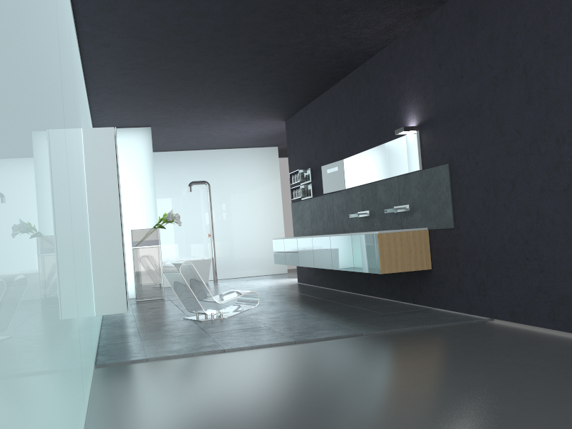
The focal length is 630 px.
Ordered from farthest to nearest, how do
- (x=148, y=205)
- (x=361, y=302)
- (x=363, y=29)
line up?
(x=148, y=205) > (x=361, y=302) > (x=363, y=29)

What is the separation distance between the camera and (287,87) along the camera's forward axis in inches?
449

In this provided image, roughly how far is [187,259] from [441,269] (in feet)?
34.4

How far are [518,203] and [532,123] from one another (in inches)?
33.4

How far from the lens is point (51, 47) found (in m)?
3.56

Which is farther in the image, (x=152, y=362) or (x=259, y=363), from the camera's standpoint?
(x=152, y=362)

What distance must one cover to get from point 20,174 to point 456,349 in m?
4.70

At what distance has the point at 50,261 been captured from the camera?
2650 millimetres

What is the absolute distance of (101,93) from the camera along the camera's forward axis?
420 inches

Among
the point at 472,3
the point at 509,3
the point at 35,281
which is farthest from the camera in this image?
the point at 472,3

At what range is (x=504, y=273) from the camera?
695 cm

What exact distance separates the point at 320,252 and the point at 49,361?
8349mm

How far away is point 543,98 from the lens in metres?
6.17

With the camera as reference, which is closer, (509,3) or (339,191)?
(509,3)

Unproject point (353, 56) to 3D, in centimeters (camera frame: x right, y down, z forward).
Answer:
(103, -243, 974)

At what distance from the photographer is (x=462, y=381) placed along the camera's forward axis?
4568 mm

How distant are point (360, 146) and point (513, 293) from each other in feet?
14.4

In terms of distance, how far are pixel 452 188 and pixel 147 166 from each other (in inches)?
313

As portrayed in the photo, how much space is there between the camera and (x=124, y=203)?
44.9 feet

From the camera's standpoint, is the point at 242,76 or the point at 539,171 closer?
the point at 539,171

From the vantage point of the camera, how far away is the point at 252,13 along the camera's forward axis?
295 inches

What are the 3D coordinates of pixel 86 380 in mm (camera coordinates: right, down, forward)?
(-1476, 1225, 4567)

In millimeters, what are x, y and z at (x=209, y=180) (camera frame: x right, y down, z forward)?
(-2214, -983, 18089)
